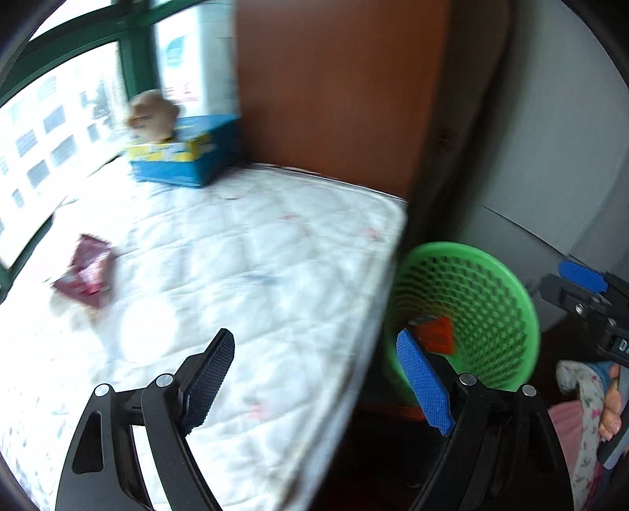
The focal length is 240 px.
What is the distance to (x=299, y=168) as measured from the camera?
15.14 inches

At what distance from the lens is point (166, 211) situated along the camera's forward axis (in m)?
0.33

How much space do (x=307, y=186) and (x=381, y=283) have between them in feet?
0.63

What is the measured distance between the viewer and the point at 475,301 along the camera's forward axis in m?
0.39

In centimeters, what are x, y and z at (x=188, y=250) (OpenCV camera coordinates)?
(-15.8, -2.1, 27.5)

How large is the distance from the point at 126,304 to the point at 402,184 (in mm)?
411

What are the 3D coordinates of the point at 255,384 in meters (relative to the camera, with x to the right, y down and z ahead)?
(-0.049, 0.098, 0.183)

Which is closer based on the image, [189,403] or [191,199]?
[189,403]

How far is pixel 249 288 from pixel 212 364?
0.16 meters

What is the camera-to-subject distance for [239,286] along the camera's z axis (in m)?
0.24

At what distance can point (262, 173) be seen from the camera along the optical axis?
0.38 meters

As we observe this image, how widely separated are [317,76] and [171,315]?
1.136 ft

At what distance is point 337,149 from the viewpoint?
13.13 inches

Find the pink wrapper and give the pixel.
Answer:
(85,271)

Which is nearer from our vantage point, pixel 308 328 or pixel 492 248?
pixel 308 328

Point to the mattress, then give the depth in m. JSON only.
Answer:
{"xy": [244, 275], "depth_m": 0.252}

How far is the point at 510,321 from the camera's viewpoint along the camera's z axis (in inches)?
12.08

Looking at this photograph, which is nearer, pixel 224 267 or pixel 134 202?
pixel 224 267

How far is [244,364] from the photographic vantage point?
0.634 feet
